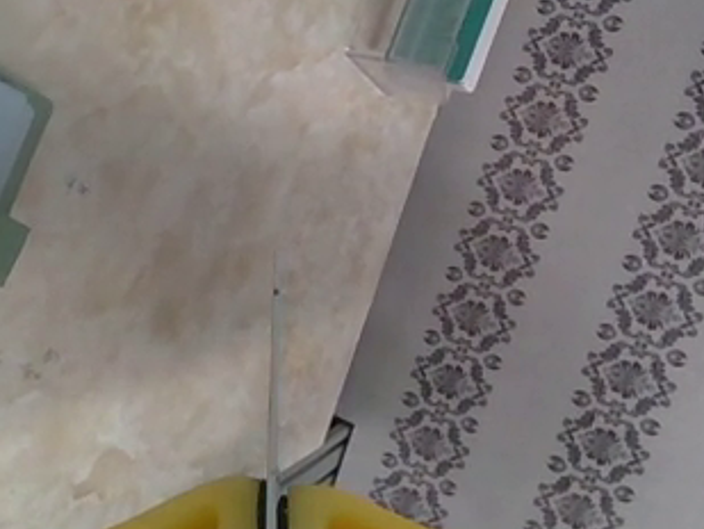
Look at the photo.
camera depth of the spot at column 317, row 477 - 31 inches
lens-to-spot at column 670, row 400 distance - 29 inches
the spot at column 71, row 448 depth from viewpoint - 15 inches
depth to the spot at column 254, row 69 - 16 inches
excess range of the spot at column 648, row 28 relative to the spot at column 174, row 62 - 15 inches
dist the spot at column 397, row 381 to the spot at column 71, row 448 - 18 inches
